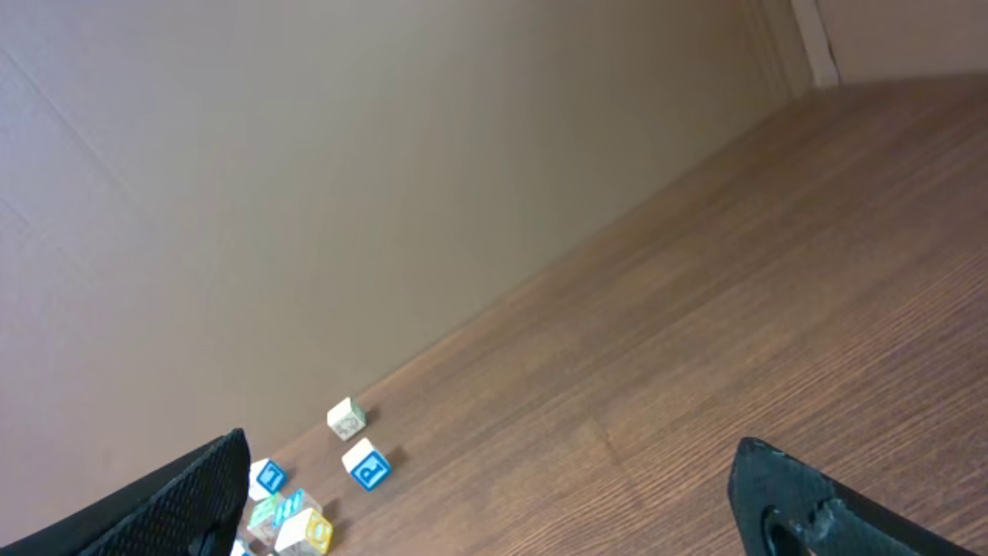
the cube at (x=365, y=464) ahead of fingertips along the gripper's axis: 26.7 cm.
the cube at (x=365, y=464) lateral offset from the fingertips: Left: 11.4 cm.
vertical error from the gripper axis to the cube at (x=365, y=464), wrist view: Down: 27.0 cm.
